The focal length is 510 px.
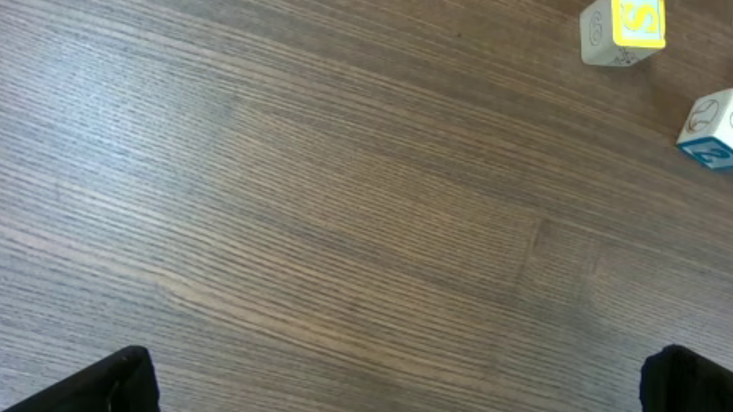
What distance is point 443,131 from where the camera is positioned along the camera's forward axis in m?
0.259

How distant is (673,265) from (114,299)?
282 mm

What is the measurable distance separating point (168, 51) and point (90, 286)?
0.112 metres

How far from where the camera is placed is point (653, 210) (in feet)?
0.882

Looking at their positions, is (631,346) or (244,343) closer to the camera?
(244,343)

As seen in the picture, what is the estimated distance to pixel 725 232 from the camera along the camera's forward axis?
10.75 inches

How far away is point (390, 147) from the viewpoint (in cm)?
25.5

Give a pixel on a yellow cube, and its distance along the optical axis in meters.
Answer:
[624,26], 0.241 meters

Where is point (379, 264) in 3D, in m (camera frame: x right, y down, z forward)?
(0.007, 0.028, 0.251)

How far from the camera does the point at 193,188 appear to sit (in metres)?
0.244

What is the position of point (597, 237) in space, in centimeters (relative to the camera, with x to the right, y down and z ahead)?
(12.3, 1.7, 26.4)

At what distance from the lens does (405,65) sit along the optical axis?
259mm

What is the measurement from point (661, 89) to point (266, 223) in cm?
22.7

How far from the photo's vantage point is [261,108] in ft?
0.820

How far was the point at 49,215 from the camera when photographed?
0.237 meters

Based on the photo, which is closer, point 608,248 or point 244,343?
point 244,343

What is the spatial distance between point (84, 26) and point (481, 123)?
7.64 inches
